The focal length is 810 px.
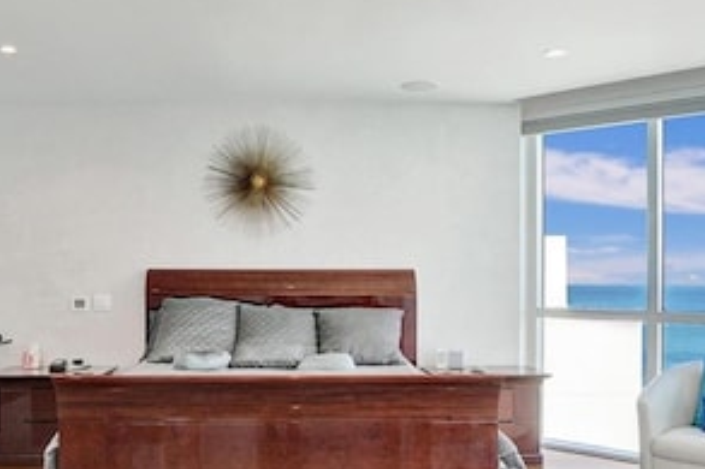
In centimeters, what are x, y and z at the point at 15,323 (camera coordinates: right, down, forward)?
(-249, 66, 579)

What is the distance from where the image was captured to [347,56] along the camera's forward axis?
15.6ft

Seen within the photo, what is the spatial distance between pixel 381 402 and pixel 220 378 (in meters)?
0.72

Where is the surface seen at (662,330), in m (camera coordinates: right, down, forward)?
(2.06, 0.65, 5.60)

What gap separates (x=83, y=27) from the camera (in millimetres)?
4075

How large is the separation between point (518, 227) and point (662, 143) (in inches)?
44.5

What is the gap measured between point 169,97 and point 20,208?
4.57ft

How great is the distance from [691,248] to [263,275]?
2920 mm

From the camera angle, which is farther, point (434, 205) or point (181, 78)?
point (434, 205)

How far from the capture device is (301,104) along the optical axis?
6060 millimetres

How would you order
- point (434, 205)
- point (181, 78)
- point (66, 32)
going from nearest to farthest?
1. point (66, 32)
2. point (181, 78)
3. point (434, 205)

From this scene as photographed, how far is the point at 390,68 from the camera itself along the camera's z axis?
5066 millimetres

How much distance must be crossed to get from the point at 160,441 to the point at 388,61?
102 inches

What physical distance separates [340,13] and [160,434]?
2140mm

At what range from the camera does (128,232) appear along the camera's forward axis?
590cm

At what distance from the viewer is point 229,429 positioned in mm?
3540

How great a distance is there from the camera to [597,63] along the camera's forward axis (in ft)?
16.7

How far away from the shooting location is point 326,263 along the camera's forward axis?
6011 mm

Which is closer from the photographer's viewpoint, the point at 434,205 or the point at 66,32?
the point at 66,32

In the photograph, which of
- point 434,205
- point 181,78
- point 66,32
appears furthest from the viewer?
point 434,205

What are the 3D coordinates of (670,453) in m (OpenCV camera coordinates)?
(1.64, 1.15, 4.35)

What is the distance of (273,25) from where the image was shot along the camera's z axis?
411cm
